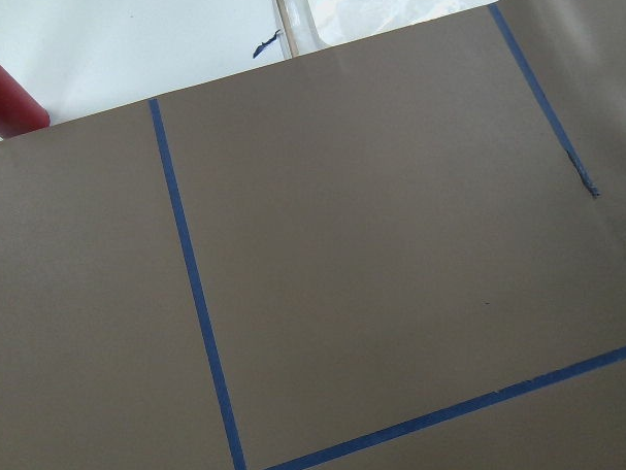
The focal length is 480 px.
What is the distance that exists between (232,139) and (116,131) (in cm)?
12.7

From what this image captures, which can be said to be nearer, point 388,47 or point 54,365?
point 54,365

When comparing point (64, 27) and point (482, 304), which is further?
point (64, 27)

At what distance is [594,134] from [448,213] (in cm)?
18.1

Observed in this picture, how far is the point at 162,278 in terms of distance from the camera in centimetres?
46.6

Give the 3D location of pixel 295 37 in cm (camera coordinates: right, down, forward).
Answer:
(-2.4, -26.6, 65.0)

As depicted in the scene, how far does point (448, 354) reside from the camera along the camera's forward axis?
1.424 ft

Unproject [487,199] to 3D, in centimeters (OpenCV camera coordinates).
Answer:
(17.5, -3.6, 48.0)

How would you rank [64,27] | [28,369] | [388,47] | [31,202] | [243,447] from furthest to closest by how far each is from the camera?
[64,27], [388,47], [31,202], [28,369], [243,447]

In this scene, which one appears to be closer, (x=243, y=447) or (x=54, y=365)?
(x=243, y=447)

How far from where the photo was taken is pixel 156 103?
52.8 cm

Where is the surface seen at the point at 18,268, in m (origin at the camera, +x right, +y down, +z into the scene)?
(-0.291, 0.033, 0.474)

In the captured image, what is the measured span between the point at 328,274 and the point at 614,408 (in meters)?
0.278

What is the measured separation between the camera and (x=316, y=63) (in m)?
0.538

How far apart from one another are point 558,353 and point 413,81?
1.023 feet

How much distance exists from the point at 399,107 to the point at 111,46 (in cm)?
41.4

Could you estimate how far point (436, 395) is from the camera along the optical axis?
1.388 feet

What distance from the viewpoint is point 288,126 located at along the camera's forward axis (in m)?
0.514

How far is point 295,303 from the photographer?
17.86 inches

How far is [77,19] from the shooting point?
680mm

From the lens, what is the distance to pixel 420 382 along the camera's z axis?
16.80 inches

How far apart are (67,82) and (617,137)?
669 millimetres

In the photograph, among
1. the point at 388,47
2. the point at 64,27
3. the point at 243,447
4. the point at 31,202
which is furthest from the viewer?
the point at 64,27
